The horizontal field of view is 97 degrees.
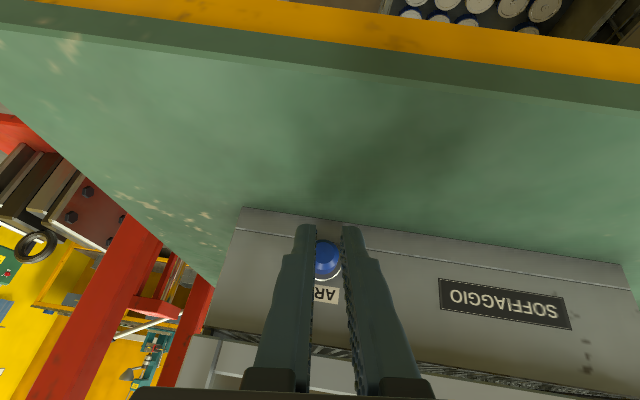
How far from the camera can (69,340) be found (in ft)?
1.49

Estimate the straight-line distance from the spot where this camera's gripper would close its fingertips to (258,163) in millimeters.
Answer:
62

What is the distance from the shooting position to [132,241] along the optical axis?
542mm

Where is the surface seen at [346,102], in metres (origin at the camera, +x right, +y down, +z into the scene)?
(0.012, -0.043, 0.125)

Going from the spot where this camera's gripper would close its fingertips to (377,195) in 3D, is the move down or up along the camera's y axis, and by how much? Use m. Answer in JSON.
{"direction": "up", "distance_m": 0.025}

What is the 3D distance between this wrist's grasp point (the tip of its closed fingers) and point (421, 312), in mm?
89

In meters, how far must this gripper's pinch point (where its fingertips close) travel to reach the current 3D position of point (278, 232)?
0.06

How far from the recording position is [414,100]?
11.9cm

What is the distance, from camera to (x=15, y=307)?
2995 millimetres

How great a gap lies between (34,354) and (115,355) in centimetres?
90.6

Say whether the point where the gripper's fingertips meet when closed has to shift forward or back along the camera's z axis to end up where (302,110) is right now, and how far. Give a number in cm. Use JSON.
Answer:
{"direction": "back", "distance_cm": 3.4}

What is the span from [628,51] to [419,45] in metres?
0.11

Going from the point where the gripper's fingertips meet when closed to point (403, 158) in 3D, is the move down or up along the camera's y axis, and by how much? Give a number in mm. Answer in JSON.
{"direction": "up", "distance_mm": 44}

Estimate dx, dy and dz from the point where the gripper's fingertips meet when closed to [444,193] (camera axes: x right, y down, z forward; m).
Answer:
(0.071, -0.026, 0.007)

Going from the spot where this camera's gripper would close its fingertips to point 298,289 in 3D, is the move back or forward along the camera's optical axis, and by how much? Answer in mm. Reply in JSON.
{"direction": "back", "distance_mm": 64}

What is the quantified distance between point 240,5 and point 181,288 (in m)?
4.22

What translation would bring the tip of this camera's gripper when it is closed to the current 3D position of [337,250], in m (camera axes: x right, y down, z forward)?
(0.007, 0.013, 0.030)

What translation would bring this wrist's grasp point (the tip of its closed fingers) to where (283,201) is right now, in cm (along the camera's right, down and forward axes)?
(-3.2, -2.1, 4.5)

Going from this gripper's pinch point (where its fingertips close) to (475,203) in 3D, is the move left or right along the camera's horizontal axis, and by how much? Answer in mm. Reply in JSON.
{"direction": "right", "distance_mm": 93}

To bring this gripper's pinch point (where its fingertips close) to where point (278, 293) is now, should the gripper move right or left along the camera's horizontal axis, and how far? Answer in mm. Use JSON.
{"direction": "left", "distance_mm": 20}
